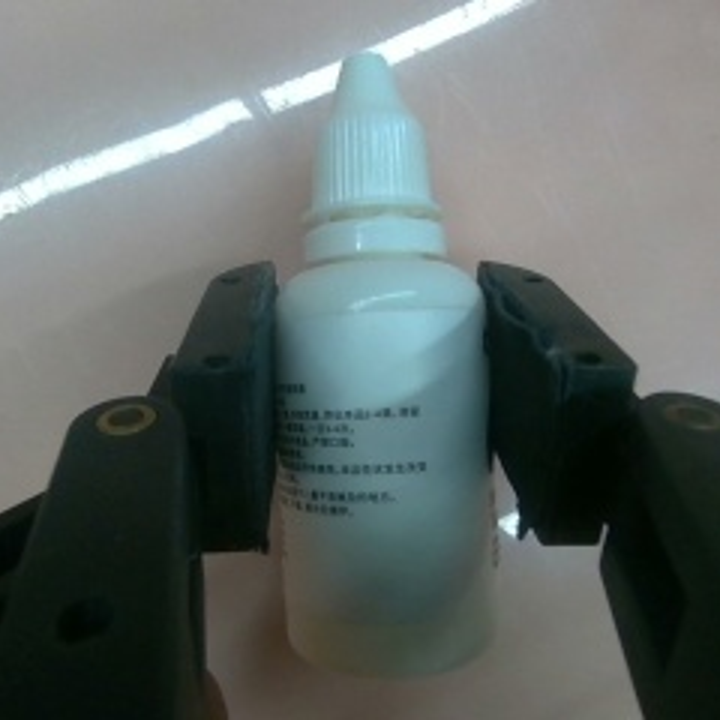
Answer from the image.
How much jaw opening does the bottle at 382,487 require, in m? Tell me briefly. My estimate is 0.027 m.
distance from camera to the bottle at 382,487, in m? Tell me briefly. 0.082 m.
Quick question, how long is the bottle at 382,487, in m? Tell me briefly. It's about 0.082 m long.
